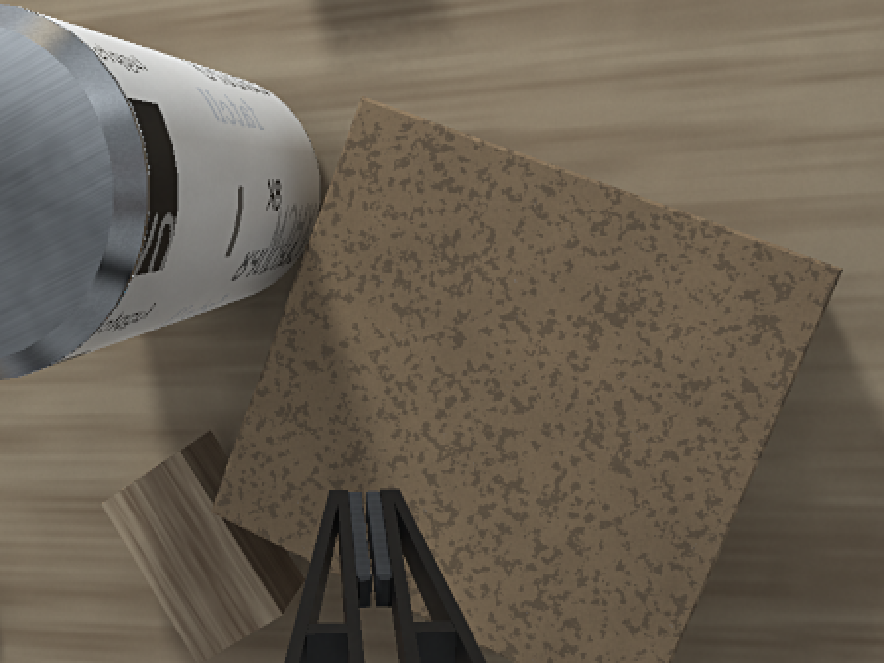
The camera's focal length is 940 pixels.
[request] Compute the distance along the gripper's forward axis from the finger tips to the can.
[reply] 1.1 inches
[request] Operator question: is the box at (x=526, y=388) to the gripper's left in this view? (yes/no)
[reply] no
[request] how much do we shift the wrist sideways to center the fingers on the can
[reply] left 2.0 inches
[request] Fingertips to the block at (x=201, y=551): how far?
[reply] 5.0 inches
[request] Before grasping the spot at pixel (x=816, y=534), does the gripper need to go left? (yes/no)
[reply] no
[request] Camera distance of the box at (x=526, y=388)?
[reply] 8.7 inches
